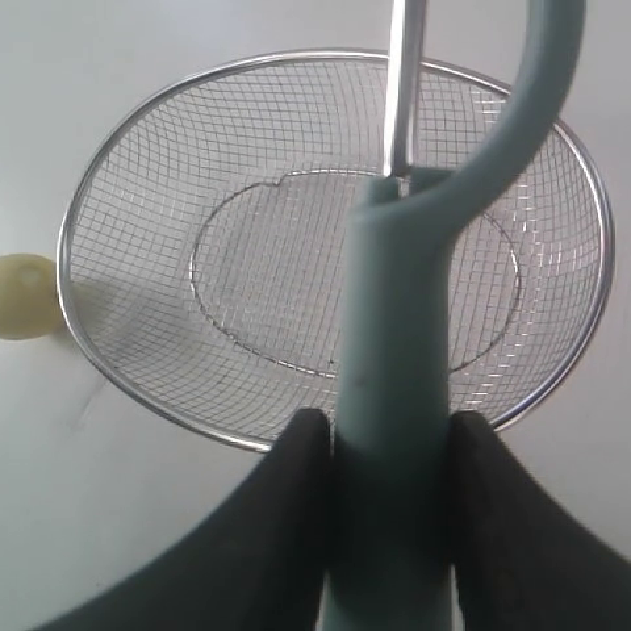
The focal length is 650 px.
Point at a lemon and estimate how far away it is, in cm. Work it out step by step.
Location: (15, 297)
Edges: (15, 254), (18, 341)
Apparent span = √((18 − 15)² + (341 − 254)²) = 87 px
Actual span ≈ 5.5 cm
Distance = focal length × actual span ÷ apparent span = 650 × 5.5 ÷ 87 = 41.1 cm
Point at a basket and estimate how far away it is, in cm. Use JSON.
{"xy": [569, 360], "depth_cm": 27.1}
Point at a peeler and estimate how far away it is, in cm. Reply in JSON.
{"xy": [393, 381], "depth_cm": 10.1}
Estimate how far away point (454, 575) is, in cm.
10.7
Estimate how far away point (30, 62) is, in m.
0.550
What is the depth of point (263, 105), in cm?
39.7
